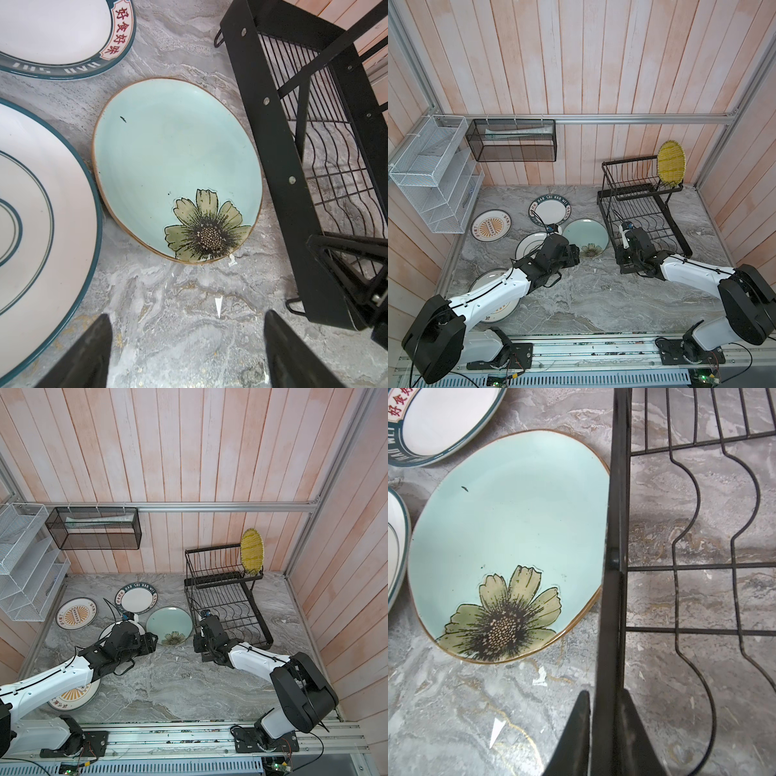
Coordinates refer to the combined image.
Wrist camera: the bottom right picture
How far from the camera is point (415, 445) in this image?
0.958 ft

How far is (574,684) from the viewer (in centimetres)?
16.1

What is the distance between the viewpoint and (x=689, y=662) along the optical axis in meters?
0.137

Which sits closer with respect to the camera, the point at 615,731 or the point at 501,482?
the point at 615,731

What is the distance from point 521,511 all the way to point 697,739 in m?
0.218

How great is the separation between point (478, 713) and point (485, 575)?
105mm

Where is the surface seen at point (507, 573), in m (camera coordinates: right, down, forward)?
(-0.063, -0.007, 0.196)

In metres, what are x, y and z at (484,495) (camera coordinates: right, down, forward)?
(-0.097, -0.081, 0.229)

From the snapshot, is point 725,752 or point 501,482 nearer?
point 725,752

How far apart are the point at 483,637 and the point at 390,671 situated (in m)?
0.113

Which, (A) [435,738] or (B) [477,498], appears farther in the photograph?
(B) [477,498]

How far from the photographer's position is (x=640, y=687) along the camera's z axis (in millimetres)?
146

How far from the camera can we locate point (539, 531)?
20.0 centimetres

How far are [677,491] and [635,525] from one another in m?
0.043

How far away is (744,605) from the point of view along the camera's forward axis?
5.33 inches

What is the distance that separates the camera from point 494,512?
0.222 metres

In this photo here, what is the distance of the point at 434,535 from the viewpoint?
226 mm

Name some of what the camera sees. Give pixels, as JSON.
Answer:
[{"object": "dish rack", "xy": [616, 488]}]
